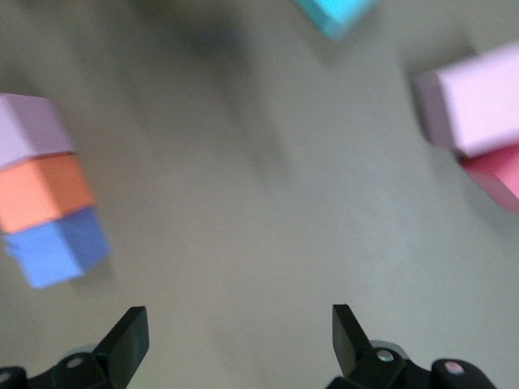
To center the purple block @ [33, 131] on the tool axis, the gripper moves 20.6 cm to the left and 10.5 cm up.
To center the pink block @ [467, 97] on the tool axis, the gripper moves 17.3 cm to the right and 12.7 cm up.
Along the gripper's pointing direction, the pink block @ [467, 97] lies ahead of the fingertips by 9.3 cm.
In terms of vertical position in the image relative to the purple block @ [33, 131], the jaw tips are further down.
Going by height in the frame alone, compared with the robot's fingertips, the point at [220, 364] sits lower.
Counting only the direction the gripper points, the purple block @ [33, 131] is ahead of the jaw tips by 14.8 cm.
